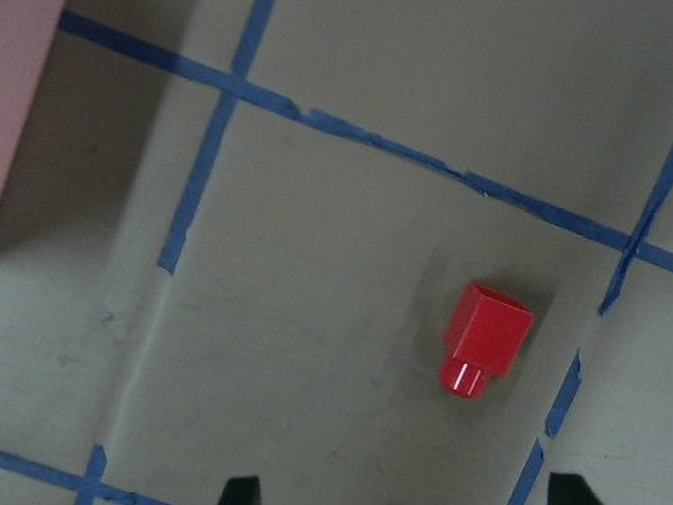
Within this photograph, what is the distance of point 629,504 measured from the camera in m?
0.392

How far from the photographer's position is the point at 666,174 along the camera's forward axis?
1.175 feet

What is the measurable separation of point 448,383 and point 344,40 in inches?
7.32

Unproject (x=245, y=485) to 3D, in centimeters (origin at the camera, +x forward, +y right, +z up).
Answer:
(14.7, -2.0, -5.2)

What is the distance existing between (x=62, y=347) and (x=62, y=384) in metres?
0.021

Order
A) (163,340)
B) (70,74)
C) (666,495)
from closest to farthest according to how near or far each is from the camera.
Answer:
(70,74)
(163,340)
(666,495)

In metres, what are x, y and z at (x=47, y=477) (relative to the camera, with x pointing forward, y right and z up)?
(0.376, -0.163, -0.127)

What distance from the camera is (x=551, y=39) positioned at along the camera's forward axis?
344 mm

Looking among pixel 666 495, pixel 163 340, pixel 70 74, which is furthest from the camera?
pixel 666 495

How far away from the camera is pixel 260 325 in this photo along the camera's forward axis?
1.197ft

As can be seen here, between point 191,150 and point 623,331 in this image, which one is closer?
point 191,150

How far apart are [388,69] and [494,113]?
60 millimetres

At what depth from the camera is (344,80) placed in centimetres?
34.4

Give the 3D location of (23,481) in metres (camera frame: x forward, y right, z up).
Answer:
(0.376, -0.177, -0.129)

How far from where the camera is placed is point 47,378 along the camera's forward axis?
1.200 feet

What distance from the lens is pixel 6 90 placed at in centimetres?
29.8

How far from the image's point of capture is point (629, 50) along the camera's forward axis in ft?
1.136

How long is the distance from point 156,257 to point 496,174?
18.7cm

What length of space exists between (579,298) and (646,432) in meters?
0.094

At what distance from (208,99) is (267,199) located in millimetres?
59

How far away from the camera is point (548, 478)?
15.24 inches

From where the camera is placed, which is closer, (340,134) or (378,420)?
(340,134)
